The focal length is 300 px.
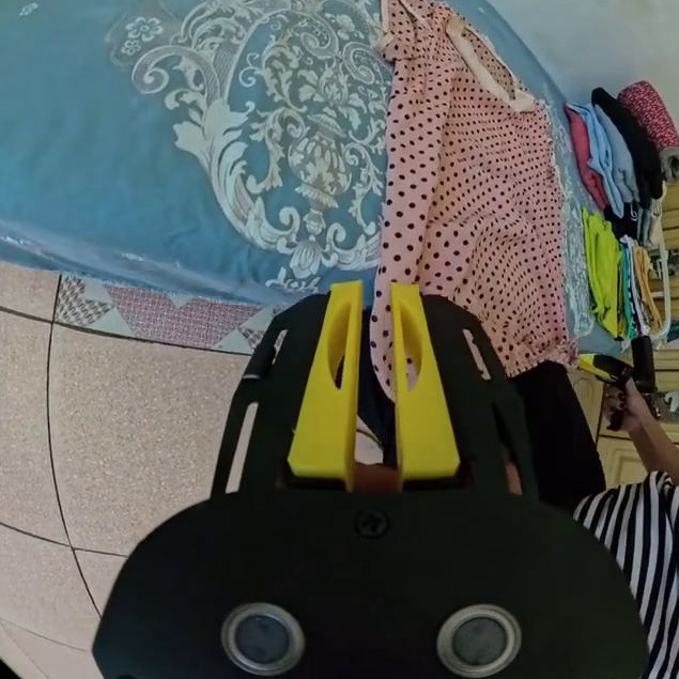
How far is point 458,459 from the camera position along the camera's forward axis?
65mm

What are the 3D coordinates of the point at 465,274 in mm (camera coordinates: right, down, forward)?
(141, -71, 311)

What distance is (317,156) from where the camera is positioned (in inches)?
9.29

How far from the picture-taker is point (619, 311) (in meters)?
0.778

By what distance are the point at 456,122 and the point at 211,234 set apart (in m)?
0.377

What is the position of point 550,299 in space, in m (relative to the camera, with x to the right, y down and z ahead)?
(0.347, -0.057, 0.418)

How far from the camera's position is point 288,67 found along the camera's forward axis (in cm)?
21.2

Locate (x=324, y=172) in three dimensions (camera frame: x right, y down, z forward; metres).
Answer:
(-0.016, -0.146, 0.241)

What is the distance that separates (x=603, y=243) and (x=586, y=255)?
0.120 m

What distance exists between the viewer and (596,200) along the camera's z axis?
732mm

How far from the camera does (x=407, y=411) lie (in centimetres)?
7.6

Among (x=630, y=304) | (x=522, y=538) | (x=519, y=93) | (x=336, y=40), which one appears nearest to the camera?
(x=522, y=538)

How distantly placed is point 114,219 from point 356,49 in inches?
12.88

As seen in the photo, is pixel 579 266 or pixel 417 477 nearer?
pixel 417 477

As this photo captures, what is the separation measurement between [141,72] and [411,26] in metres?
0.389

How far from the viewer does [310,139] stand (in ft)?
0.761

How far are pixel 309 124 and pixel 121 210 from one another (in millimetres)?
177

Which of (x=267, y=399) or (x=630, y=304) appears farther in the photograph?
(x=630, y=304)

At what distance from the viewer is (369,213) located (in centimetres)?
26.6

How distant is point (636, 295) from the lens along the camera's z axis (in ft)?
2.377

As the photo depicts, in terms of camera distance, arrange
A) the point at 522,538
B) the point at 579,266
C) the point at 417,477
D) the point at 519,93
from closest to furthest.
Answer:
the point at 522,538, the point at 417,477, the point at 519,93, the point at 579,266

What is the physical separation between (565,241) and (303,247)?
0.639 meters

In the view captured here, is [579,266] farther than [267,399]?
Yes
